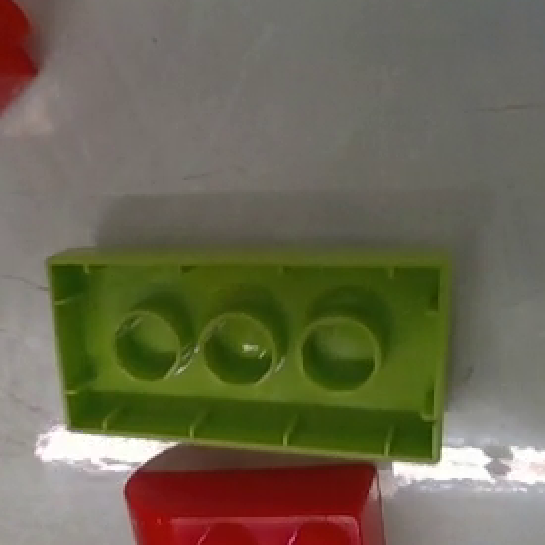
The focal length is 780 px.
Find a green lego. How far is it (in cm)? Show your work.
Pixel: (314, 351)
Endpoints: (243, 446), (250, 250)
Size in pixels = √((250 - 243)² + (446 - 250)²) = 196 px
True size ≈ 3.2 cm
Depth = focal length × true size / size in pixels = 780 × 3.2 / 196 = 12.7 cm
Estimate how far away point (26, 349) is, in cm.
15.2
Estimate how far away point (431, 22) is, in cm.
11.0
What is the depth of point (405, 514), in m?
0.14
